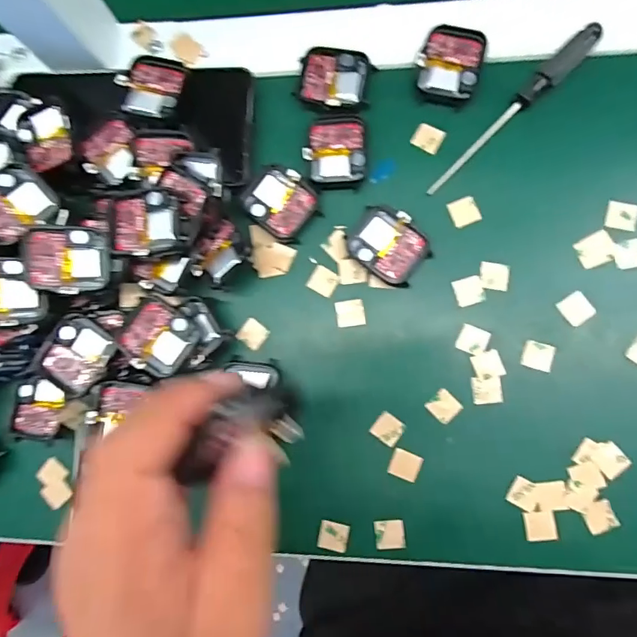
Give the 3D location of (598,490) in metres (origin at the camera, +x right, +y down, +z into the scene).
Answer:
(0.154, 0.094, 0.253)

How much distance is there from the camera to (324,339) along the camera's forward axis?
11.02 inches

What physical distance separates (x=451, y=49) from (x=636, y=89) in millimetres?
109

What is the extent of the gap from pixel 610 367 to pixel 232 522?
223 millimetres

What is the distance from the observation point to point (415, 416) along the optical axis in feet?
0.885

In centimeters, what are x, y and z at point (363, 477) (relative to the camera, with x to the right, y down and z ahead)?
(2.7, 9.3, 27.0)

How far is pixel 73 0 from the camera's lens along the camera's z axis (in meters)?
0.268

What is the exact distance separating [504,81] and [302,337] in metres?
0.196

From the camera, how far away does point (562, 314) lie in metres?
0.264

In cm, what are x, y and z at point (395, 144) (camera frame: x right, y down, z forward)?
(4.7, -10.7, 28.4)

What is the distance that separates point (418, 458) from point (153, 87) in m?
0.274

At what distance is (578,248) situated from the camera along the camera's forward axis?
10.47 inches

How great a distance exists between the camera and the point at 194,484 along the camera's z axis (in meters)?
0.158

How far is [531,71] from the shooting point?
27.2cm

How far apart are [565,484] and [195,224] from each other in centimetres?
25.3

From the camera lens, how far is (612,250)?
264 mm

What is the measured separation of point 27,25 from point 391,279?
0.252 meters

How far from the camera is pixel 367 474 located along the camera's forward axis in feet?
0.885
